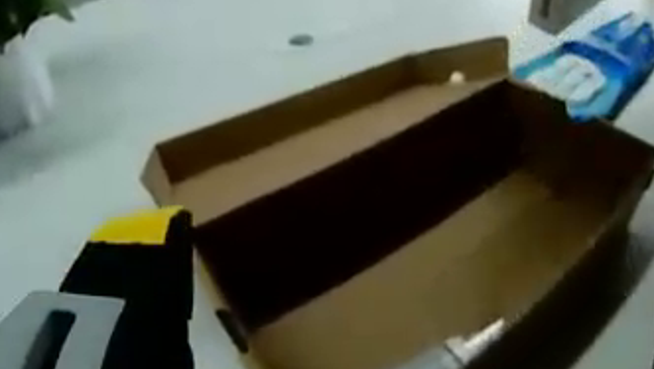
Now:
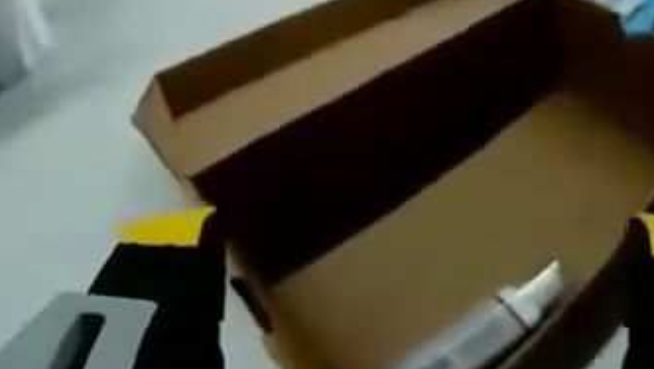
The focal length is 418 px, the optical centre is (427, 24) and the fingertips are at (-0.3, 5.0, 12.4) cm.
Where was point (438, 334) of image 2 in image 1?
out of view
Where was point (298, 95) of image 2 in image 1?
[283, 169]
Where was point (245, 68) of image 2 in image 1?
[237, 144]
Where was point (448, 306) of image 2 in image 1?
[403, 351]
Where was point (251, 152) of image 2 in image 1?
[239, 215]
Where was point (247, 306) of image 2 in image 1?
[225, 330]
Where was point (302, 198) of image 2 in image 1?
[283, 256]
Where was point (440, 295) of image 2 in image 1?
[397, 344]
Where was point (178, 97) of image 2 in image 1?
[175, 166]
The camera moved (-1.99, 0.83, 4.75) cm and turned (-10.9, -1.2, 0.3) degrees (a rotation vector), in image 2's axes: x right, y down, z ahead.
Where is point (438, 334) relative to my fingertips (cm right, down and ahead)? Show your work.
In image 1: out of view, so can't triangulate
Depth by eye: about 18.4 cm
Right of the camera: about 0.6 cm
Down from the camera: about 17.0 cm
Offset = (right, down, depth) - fingertips = (0.6, 17.0, 18.4) - (-0.3, 5.0, 12.4) = (0.9, 12.0, 6.0) cm
Between the fingers? no
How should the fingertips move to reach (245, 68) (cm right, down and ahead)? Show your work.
In image 1: (237, 144)
Lens distortion: too large to triangulate
Depth by eye: about 33.0 cm
Right of the camera: about -15.5 cm
Down from the camera: about 3.7 cm
Offset = (right, down, depth) - fingertips = (-15.5, 3.7, 33.0) - (-0.3, 5.0, 12.4) = (-15.2, -1.3, 20.6) cm
Between the fingers? no
